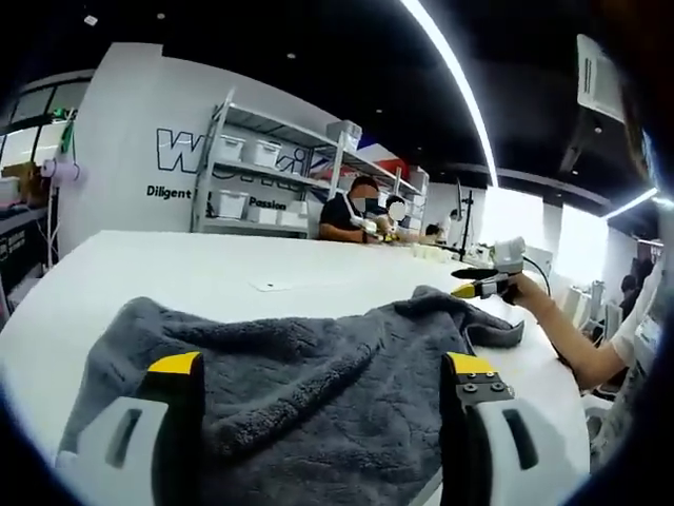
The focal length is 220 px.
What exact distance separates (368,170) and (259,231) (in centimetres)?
209.0

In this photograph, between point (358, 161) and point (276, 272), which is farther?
point (358, 161)

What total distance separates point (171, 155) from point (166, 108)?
58.2cm

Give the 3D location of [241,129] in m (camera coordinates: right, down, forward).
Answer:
(-1.038, -1.485, 2.171)

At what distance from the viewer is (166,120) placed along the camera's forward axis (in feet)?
5.16

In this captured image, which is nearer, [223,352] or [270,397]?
[270,397]

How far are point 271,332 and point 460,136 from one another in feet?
14.87

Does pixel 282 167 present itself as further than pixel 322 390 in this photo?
Yes

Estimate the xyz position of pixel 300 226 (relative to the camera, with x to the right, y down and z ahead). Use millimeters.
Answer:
(-328, -328, 2485)

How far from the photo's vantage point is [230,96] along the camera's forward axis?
4.920ft

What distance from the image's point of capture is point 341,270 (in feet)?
2.10

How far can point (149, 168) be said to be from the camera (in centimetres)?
162.1

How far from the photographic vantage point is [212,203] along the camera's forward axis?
7.355 feet

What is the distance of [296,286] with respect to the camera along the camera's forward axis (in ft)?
1.41

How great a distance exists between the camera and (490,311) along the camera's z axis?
1.530 feet

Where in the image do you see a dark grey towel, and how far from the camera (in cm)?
(315, 391), 14.2 cm

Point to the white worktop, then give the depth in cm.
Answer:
(212, 264), 45.5 cm

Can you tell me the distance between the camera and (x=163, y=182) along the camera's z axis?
1802 mm

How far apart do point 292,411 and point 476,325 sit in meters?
0.29
